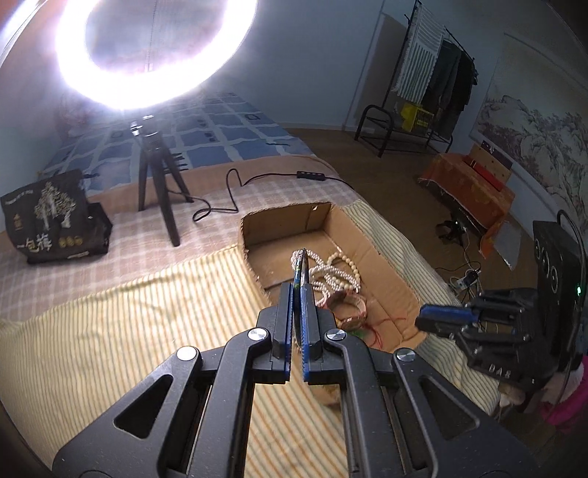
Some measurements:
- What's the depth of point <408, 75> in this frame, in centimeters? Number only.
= 137.2
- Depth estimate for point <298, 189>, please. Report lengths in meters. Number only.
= 0.500
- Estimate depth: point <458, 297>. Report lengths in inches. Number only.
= 30.0
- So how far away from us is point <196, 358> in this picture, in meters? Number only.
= 0.064
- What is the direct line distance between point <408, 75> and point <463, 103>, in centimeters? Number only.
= 85.1
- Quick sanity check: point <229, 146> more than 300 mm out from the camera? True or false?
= True.
